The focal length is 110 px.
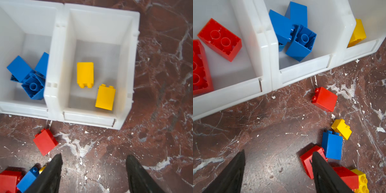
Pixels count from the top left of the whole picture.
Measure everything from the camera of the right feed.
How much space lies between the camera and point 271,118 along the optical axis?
0.18m

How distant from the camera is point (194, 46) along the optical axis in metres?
0.13

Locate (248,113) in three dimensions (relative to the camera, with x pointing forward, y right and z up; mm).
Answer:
(169, -67, -26)

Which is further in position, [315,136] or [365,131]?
[365,131]

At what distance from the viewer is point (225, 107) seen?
131mm

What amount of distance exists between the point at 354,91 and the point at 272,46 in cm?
21.8

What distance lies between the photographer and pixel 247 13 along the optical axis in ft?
0.35

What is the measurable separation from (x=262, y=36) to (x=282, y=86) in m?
0.07

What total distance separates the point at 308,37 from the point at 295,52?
2.8 centimetres

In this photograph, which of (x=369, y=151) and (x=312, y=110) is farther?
(x=369, y=151)

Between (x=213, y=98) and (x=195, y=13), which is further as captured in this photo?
(x=195, y=13)

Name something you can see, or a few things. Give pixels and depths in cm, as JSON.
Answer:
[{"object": "red brick", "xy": [306, 160], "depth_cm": 18.1}]

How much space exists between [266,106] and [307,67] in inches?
3.48

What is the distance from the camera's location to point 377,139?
26.6 cm

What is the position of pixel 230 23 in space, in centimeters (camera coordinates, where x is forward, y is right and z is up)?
(17.1, -10.0, 11.5)

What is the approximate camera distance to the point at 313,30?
20.2 cm

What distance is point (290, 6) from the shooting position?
0.592ft

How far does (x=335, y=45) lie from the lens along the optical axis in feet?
0.58
